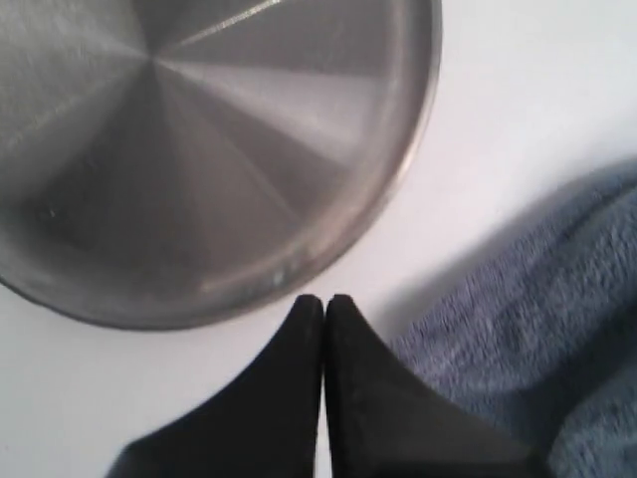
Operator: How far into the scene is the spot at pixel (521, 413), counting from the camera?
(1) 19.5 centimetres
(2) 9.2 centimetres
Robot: (1) 19.5 centimetres
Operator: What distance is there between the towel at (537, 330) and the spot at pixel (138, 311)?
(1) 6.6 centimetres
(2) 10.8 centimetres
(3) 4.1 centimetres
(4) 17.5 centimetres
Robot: (4) 17.5 centimetres
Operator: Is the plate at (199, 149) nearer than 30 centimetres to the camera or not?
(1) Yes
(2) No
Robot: (1) Yes
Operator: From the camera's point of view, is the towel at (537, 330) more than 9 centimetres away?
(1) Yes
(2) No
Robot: (1) Yes
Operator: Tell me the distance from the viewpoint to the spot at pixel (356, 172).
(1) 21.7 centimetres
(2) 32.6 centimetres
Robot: (1) 21.7 centimetres
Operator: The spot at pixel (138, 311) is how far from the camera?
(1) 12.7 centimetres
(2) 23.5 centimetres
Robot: (2) 23.5 centimetres
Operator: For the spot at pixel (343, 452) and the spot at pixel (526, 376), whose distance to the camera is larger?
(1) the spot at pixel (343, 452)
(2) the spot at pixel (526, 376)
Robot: (2) the spot at pixel (526, 376)
